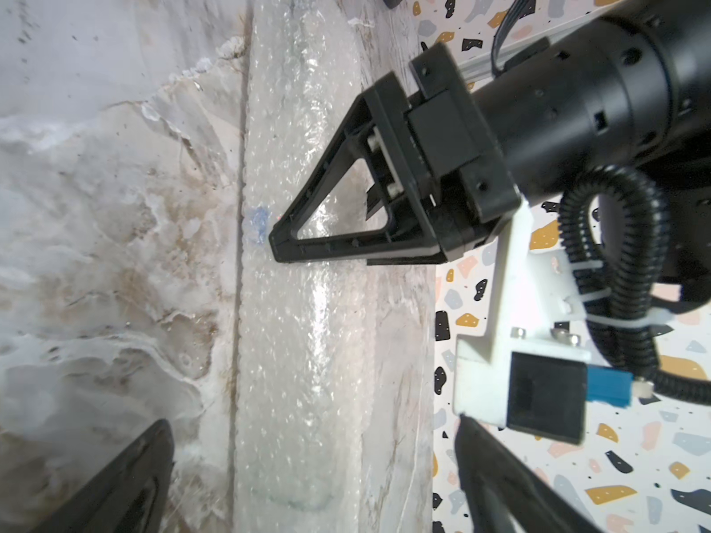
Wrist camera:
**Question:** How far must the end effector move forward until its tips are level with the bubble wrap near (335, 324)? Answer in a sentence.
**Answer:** Only counting the approach direction, the bubble wrap near (335, 324) is forward of the fingertip plane by 67 mm.

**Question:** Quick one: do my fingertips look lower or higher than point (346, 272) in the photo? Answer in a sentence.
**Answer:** In the photo, the fingertips appear lower than point (346, 272).

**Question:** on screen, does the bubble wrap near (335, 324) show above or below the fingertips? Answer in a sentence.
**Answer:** The bubble wrap near (335, 324) appears above the fingertips in the shot.

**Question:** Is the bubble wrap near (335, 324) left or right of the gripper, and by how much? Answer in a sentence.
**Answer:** In the left-right direction, the bubble wrap near (335, 324) is displaced from the claw by 9 mm to the right.

